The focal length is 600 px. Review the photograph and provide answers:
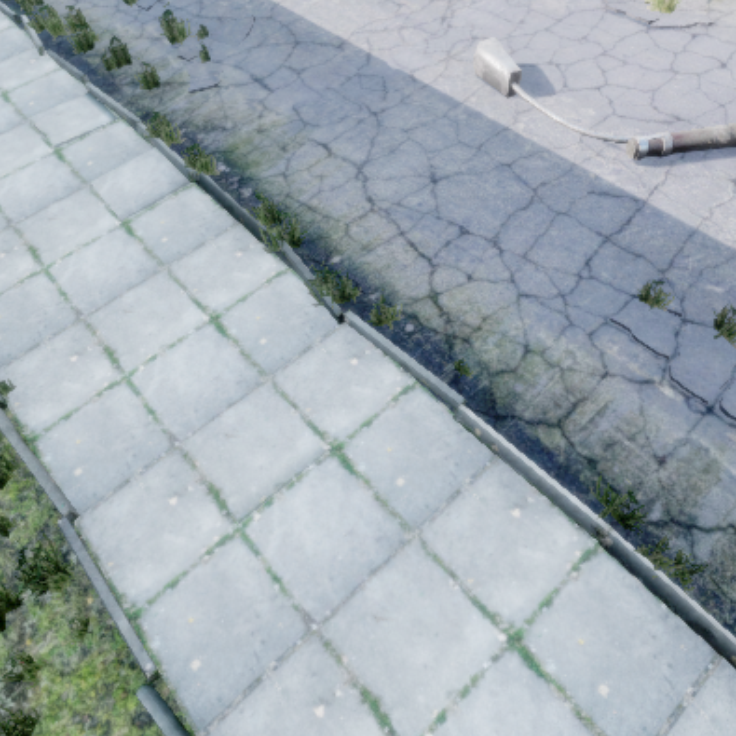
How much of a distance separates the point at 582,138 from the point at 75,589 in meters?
7.14

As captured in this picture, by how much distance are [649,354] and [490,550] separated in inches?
93.8

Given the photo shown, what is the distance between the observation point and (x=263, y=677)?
4351 millimetres

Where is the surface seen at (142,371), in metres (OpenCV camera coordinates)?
(-2.20, 0.02, 5.86)

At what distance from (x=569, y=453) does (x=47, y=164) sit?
738cm

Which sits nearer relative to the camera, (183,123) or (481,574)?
(481,574)

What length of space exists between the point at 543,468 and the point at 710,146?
15.0 ft

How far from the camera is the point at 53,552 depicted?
456cm

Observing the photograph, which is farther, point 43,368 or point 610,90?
point 610,90

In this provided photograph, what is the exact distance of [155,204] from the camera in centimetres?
719

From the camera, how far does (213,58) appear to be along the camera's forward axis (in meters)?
8.91

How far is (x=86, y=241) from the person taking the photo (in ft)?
22.7

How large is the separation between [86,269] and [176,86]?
3.59m

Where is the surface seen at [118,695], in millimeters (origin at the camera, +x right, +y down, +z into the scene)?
(-1753, 2290, 4371)

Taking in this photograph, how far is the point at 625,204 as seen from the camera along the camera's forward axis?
6.53 meters

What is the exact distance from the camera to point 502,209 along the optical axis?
6.65 metres

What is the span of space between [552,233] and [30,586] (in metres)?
5.75

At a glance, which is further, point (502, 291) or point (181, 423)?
point (502, 291)

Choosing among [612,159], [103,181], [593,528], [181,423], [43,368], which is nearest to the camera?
[593,528]

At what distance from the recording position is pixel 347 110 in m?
7.91

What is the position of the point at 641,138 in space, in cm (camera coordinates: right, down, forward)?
(315, -264, 665)

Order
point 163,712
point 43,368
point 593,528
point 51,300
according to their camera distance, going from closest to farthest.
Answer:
1. point 163,712
2. point 593,528
3. point 43,368
4. point 51,300

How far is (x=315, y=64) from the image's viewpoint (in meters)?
8.60
